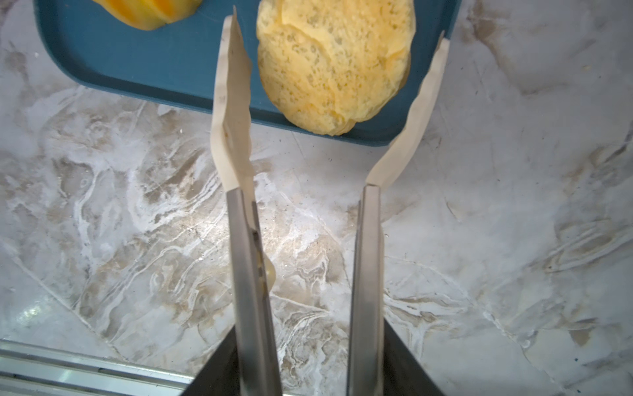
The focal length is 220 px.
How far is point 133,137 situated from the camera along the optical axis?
0.582 feet

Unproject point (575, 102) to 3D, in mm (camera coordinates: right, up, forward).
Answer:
(188, 63, 157)

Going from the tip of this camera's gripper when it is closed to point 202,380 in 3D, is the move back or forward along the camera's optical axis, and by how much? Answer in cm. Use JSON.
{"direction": "back", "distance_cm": 2.9}

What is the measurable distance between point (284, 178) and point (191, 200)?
82 mm

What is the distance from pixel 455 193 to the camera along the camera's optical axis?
176 mm

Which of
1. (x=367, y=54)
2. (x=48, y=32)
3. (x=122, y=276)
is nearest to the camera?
(x=367, y=54)

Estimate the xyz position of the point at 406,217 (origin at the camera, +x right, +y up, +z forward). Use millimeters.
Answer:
(78, -16, 182)

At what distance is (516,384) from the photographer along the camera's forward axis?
21.7cm

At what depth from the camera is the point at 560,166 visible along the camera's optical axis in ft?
0.551

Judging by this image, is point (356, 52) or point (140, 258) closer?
point (356, 52)

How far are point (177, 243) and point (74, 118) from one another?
12.1 centimetres

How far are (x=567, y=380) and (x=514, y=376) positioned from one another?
0.051 m

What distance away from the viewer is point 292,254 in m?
0.195

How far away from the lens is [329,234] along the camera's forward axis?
0.189m

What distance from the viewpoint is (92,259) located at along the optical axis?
8.09 inches

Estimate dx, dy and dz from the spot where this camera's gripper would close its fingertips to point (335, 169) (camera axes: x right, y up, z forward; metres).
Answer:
(0.020, 0.070, 0.082)

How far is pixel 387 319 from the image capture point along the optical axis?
0.206 m

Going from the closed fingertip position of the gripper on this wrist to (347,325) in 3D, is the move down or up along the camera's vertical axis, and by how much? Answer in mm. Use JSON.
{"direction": "down", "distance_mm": 66}

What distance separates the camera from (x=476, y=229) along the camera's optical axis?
182 mm

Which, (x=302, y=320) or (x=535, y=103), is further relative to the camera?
(x=302, y=320)

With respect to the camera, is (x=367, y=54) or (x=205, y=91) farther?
(x=205, y=91)

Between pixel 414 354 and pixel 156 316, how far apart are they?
25.4cm

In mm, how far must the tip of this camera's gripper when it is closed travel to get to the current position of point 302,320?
131

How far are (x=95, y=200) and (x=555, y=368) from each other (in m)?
0.446

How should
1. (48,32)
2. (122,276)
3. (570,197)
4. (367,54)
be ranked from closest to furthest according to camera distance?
(367,54), (48,32), (570,197), (122,276)

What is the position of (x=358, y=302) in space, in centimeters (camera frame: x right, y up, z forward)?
(1.5, -3.3, 7.3)

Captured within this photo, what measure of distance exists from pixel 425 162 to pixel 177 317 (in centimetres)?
26.1
